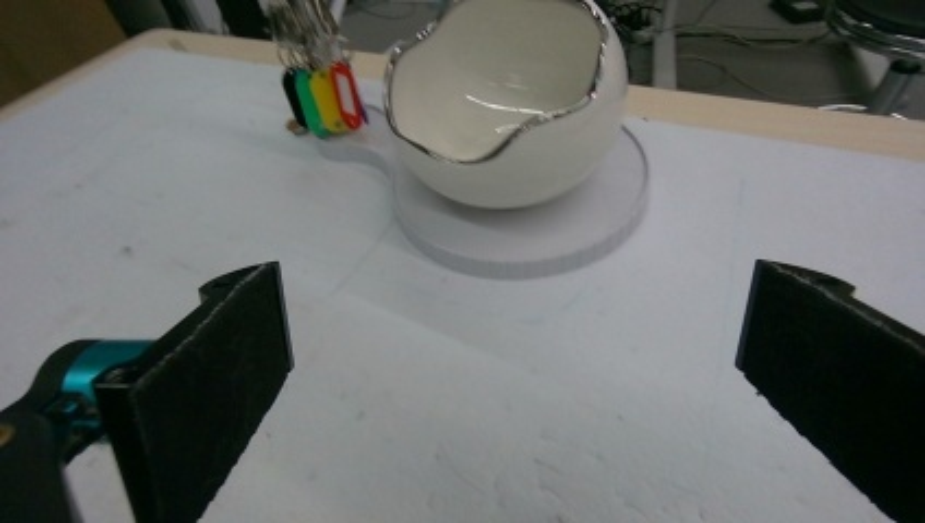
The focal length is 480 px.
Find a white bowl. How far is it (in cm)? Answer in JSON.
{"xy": [505, 81], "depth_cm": 30.8}
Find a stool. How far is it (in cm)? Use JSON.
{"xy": [882, 25], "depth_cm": 78.2}
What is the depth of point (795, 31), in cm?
167.8
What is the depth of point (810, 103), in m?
1.385
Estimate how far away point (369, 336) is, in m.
0.256
